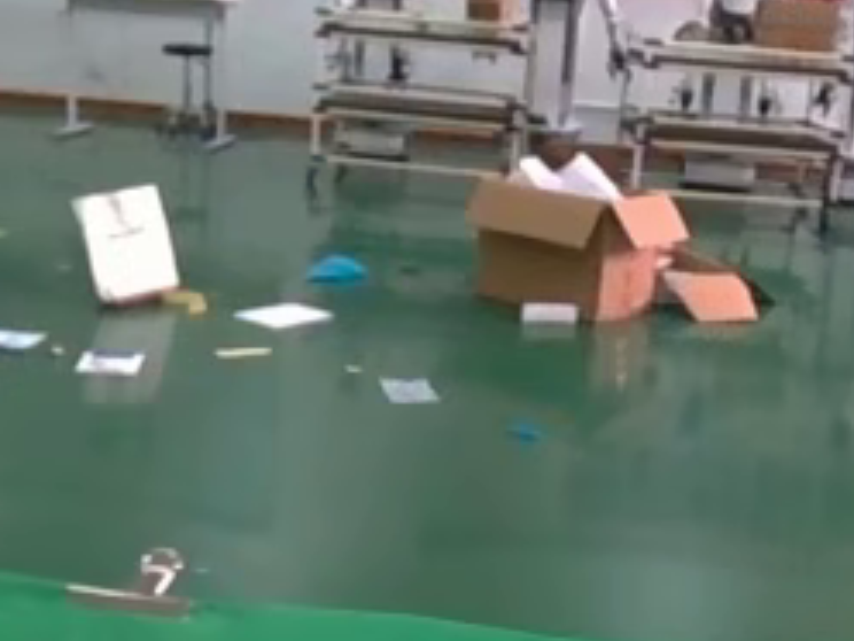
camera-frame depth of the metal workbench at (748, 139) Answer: I'd estimate 536.8 cm.
